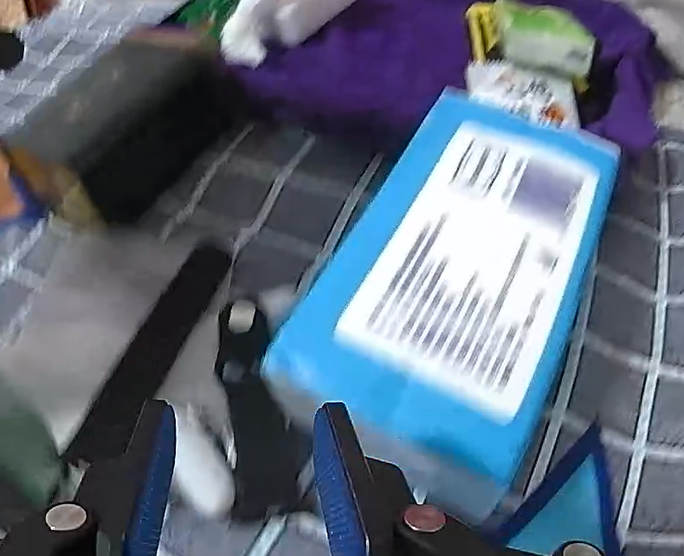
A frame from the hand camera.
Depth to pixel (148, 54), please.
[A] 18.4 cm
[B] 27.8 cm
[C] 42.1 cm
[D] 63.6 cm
B
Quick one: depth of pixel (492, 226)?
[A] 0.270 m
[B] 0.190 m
B
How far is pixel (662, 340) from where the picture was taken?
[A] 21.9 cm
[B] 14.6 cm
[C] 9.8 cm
A
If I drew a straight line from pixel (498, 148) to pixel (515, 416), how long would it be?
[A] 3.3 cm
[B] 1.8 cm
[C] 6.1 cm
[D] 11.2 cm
D
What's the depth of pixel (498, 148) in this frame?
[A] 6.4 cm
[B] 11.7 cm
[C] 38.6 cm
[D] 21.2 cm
D
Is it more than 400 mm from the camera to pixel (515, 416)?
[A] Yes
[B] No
B
